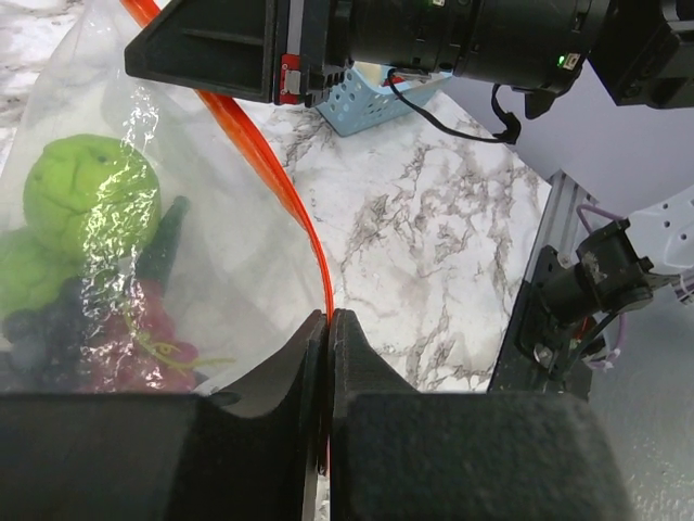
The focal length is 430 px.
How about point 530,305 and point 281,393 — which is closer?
point 281,393

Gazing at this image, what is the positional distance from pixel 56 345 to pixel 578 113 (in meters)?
0.741

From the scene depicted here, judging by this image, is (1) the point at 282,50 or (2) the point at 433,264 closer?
(1) the point at 282,50

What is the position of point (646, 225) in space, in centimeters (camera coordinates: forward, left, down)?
(41.7, -29.4, -4.1)

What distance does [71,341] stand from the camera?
0.851 feet

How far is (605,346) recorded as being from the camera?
0.563 meters

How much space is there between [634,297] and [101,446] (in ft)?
1.668

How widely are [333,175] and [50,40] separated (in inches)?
11.79

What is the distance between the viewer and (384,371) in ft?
0.292

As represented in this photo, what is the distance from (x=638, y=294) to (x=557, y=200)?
303 mm

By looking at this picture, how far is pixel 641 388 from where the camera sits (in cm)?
55.5

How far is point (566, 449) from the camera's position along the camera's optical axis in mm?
31

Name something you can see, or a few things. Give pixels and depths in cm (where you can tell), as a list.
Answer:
- round lime-green fruit [92, 195]: 25.6 cm
- orange-red zip track [270, 166]

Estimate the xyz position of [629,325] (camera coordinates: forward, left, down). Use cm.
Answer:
(61.6, -40.7, 8.6)

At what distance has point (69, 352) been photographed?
0.259m

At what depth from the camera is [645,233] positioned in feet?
1.371

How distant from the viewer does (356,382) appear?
8.3 centimetres

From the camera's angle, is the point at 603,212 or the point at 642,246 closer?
the point at 642,246
